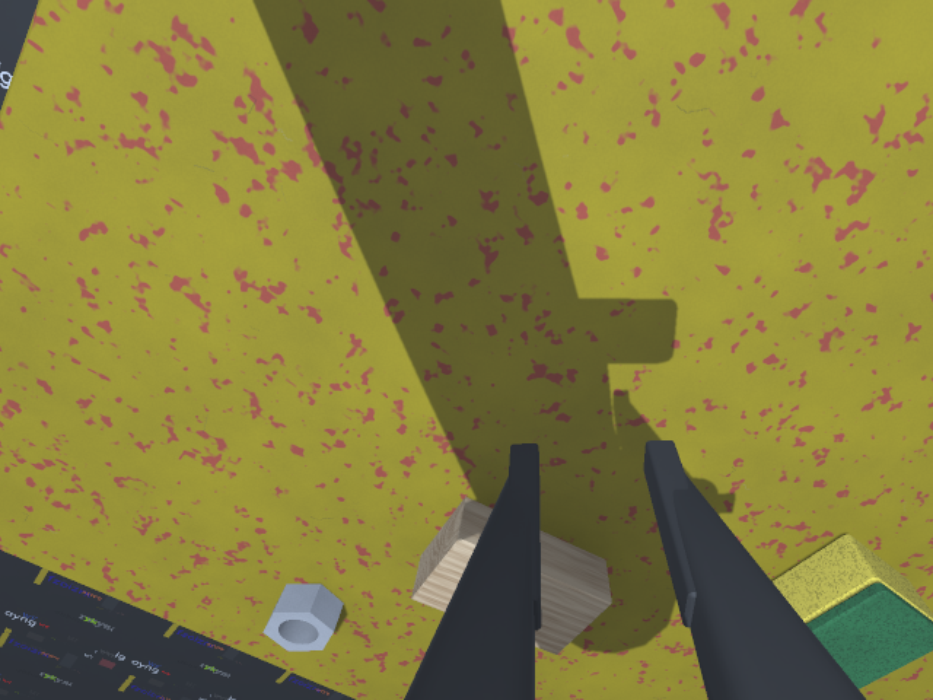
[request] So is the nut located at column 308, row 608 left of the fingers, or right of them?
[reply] left
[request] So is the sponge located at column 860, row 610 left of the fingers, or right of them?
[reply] right
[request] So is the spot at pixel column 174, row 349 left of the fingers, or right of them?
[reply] left
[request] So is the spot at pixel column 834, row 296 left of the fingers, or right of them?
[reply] right
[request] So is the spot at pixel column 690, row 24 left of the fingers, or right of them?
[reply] right
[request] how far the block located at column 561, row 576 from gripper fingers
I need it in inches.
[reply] 6.3 inches
